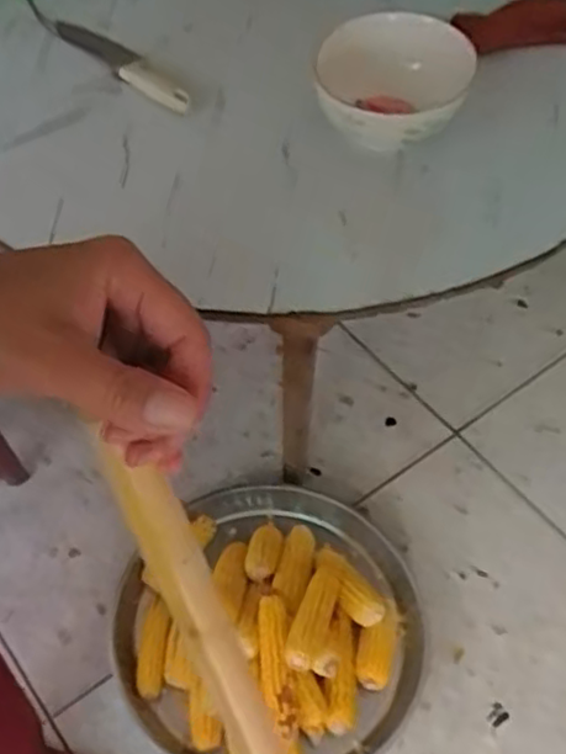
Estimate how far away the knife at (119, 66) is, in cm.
106.9
